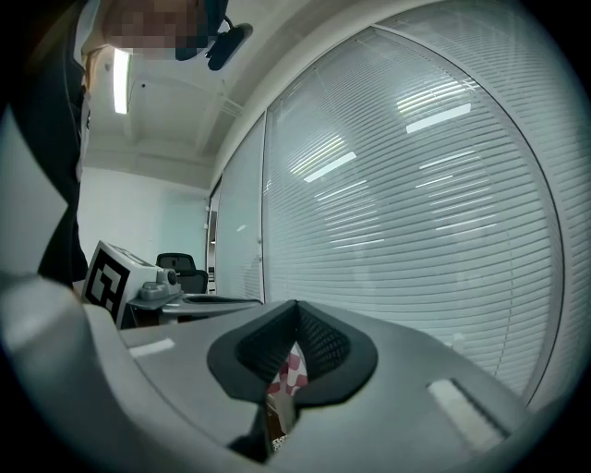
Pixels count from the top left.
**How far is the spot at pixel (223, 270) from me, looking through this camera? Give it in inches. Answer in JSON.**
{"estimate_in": 48.8}

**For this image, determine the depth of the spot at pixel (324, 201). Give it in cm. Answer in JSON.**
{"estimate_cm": 50.7}

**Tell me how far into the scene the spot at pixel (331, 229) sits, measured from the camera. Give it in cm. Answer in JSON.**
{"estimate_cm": 47.5}

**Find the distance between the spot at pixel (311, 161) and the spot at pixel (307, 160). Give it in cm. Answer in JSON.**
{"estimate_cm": 3.4}

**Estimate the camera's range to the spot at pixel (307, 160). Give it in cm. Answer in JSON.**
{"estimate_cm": 59.5}

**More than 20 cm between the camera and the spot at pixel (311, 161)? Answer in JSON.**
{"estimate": true}

